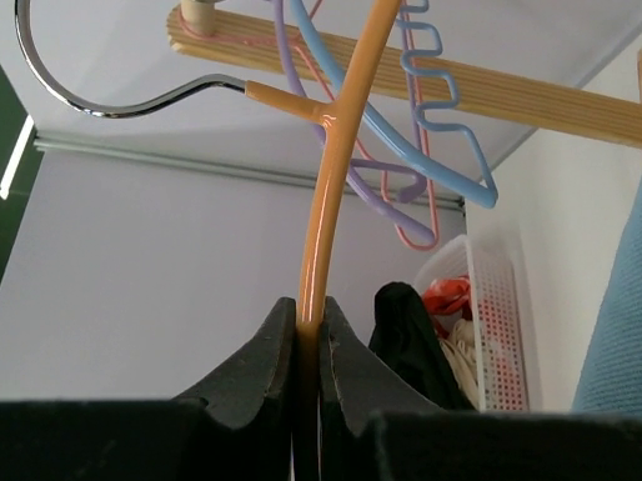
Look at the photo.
- the spot at pixel (x=56, y=351) camera range: 35 in
- depth to the spot at pixel (x=186, y=148): 41 in
- more remote of the spot at pixel (x=597, y=59) and the spot at pixel (x=120, y=270): the spot at pixel (x=120, y=270)
- camera range to the spot at pixel (x=256, y=165): 43 in
